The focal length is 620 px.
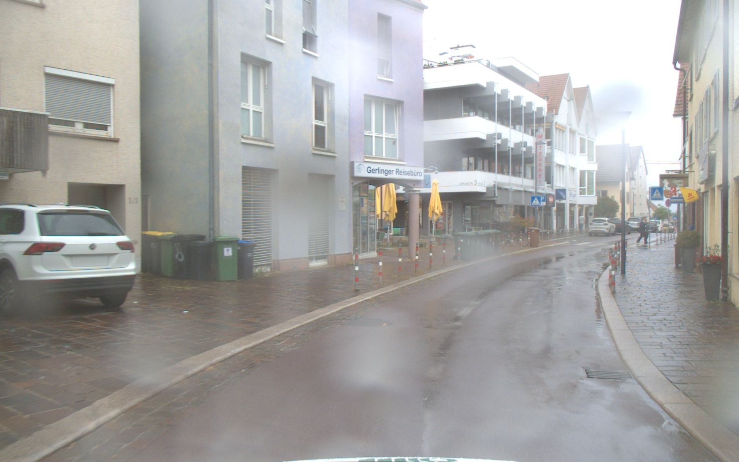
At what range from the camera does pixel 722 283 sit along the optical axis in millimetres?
15206

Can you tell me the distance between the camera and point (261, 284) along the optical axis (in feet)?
46.7

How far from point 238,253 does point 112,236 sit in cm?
551

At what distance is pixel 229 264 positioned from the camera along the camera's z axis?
1500 cm

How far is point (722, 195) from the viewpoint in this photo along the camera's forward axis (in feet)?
49.8

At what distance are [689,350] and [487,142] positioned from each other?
3694 centimetres

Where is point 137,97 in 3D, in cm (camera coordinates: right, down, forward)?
(-622, -322, 1621)

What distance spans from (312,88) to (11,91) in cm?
822

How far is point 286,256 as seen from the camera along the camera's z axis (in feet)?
58.8

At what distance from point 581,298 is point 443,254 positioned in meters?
14.1

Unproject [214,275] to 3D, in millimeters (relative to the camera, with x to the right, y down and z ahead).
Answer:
(-3961, 1123, 15244)

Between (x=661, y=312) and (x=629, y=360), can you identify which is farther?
(x=661, y=312)

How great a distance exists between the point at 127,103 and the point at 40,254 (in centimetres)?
805

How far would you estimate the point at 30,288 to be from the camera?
29.6ft

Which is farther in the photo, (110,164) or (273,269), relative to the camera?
(273,269)

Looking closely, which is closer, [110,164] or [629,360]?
[629,360]

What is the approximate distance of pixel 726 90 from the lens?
14.1 m

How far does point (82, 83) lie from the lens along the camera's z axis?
49.9 feet

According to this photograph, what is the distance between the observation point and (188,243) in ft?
50.6

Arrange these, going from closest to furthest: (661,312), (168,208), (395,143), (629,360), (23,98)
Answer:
(629,360), (661,312), (23,98), (168,208), (395,143)

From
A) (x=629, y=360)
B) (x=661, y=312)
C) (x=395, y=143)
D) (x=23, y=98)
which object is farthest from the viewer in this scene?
(x=395, y=143)

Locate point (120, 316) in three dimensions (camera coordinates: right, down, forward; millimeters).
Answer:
(-3877, 1289, 9442)

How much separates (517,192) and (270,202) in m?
32.7
